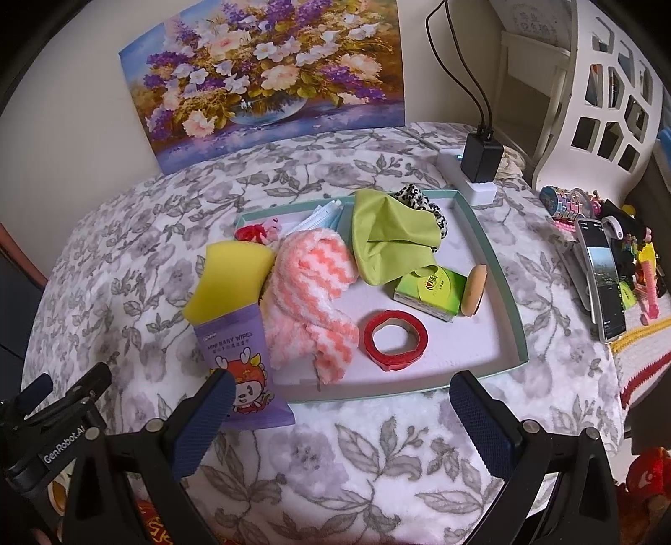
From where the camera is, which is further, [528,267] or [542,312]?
[528,267]

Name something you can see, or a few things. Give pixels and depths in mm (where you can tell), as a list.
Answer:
- yellow sponge (225, 273): 232 mm
- white chair (594, 104)
- red tape roll (395, 340): 241 mm
- phone (602, 277)
- flower painting (268, 79): 364 mm
- green box (431, 288): 236 mm

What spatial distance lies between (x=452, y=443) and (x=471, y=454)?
2.3cm

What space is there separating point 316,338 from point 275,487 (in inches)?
5.83

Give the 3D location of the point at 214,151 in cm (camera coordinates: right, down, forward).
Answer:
(-29.2, -33.2, 47.8)

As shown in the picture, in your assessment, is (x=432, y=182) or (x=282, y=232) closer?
(x=282, y=232)

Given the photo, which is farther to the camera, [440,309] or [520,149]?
[520,149]

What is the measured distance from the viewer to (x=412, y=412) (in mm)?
207

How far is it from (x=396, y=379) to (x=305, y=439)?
100mm

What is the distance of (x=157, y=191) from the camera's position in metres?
0.464

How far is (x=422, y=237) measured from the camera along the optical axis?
0.220 m

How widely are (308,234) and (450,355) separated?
6.77 inches

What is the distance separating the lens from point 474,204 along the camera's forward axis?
0.324 meters

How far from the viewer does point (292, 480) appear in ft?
0.606

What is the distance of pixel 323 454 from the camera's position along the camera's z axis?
19.6 cm

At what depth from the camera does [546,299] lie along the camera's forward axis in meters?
0.242

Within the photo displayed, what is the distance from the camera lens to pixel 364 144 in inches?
16.89

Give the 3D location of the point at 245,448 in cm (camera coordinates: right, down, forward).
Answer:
(-8.9, 14.5, 20.2)
